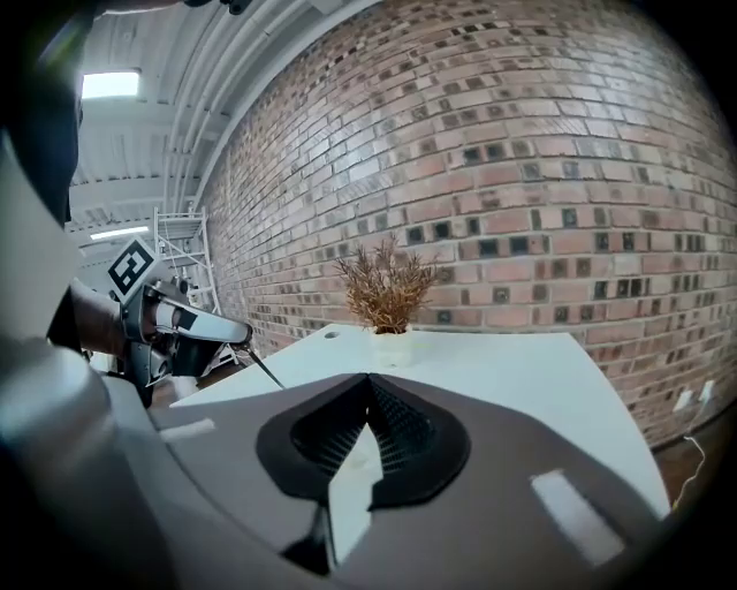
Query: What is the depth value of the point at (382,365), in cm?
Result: 37.2
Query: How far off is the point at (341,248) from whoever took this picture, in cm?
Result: 60.8
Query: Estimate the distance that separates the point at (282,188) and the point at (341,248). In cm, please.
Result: 47.5
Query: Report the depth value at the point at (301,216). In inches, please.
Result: 26.9
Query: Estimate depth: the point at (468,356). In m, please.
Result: 0.344
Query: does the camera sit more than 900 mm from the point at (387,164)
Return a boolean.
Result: False
